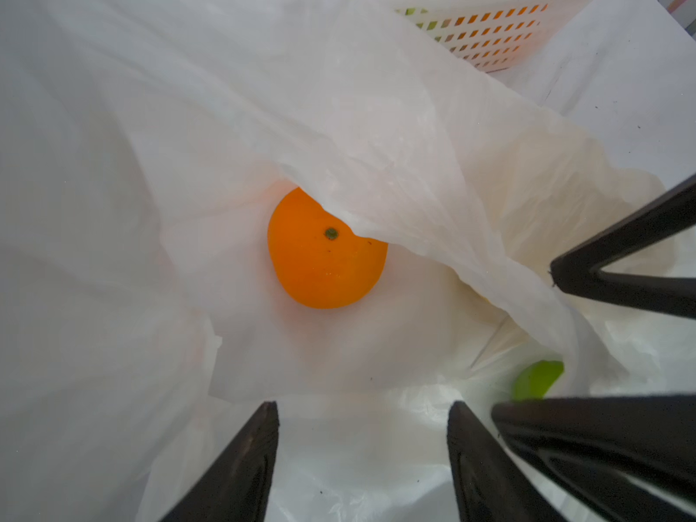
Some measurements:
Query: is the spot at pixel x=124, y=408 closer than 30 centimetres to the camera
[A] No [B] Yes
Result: [B]
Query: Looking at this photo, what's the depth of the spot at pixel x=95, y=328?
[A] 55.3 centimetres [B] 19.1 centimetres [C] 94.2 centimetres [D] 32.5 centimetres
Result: [B]
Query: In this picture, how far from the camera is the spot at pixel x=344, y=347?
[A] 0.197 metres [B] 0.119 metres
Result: [A]
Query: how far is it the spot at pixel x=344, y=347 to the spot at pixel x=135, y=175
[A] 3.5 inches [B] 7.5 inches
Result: [B]
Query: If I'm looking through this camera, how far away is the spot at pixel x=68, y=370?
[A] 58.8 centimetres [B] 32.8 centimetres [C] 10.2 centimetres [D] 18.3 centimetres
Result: [D]
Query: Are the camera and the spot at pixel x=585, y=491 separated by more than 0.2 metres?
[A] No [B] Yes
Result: [A]
